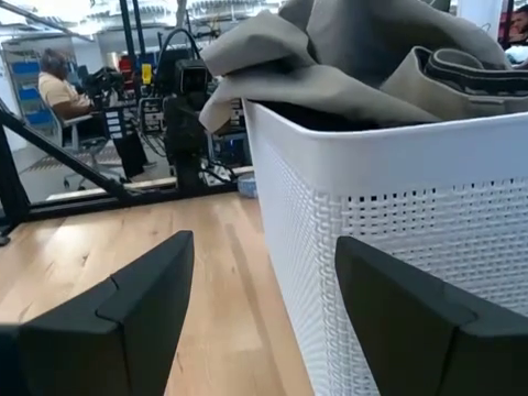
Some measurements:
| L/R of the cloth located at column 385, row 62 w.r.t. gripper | right |
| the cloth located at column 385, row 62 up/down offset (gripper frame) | 0.058 metres up |
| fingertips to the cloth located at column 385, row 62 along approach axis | 0.218 metres |
